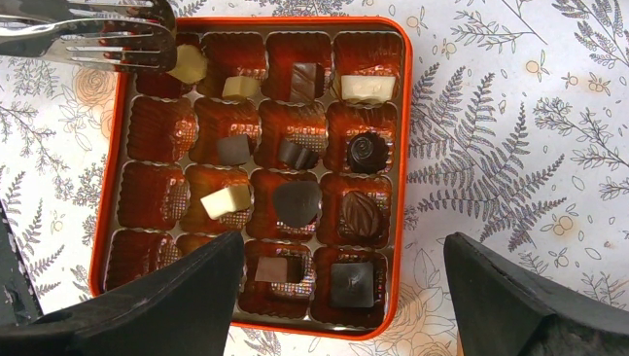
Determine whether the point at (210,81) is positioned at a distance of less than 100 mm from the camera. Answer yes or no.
no
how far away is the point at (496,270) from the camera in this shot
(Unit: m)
0.100 m
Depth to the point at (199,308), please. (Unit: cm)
10.9 cm
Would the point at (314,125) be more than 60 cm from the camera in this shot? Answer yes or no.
no
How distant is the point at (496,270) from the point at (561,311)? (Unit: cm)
2.7 cm
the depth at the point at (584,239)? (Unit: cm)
25.3 cm
